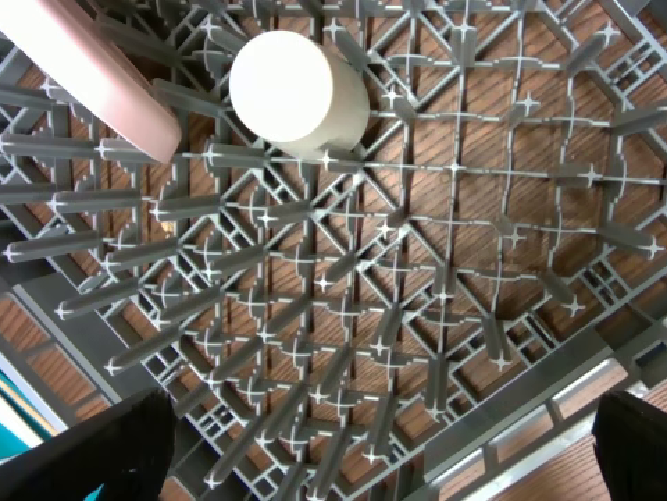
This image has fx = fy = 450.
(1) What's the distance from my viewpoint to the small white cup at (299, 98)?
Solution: Depth: 23.9 centimeters.
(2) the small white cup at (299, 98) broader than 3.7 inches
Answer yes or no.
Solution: no
